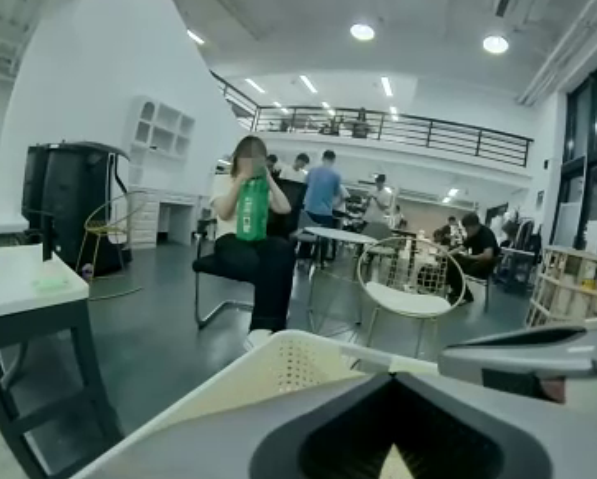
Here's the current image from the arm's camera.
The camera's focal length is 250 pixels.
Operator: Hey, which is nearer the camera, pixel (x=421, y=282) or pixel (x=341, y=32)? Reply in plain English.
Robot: Pixel (x=421, y=282), I think.
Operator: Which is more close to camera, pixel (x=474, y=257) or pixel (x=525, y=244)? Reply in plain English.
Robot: I'd say pixel (x=474, y=257).
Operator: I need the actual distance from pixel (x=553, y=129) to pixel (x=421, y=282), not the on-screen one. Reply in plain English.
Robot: Straight line: 4.30 meters.
